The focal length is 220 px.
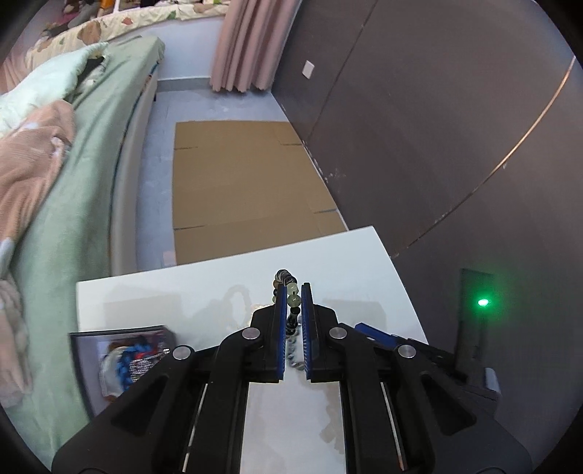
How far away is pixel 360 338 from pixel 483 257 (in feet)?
2.04

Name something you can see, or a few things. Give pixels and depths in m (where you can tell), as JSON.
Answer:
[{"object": "white table", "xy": [164, 292], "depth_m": 0.216}, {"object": "black box", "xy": [120, 334], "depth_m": 0.139}, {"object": "green cover", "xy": [73, 182]}, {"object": "dark beaded bracelet", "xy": [292, 300]}, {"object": "dark wall", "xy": [437, 146], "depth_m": 0.527}]

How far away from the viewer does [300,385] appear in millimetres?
209

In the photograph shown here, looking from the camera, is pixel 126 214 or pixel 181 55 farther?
pixel 181 55

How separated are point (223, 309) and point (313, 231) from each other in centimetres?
69.8

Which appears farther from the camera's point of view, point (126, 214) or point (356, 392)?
point (126, 214)

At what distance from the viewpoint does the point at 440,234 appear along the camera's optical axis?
0.57 meters

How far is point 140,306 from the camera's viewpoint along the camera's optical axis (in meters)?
0.20

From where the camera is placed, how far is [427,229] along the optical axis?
61.5cm

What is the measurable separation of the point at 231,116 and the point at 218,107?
0.15 metres

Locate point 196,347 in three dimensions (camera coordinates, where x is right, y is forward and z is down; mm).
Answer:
(-101, 199, 119)

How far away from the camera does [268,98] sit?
1.40 m

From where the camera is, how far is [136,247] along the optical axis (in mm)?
644

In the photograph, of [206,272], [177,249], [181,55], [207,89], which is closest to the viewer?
[206,272]

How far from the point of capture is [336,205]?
101.8 centimetres

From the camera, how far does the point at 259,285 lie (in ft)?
0.85

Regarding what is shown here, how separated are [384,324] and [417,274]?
19.26 inches

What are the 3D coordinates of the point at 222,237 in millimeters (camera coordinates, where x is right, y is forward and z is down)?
(-248, 775, 11)
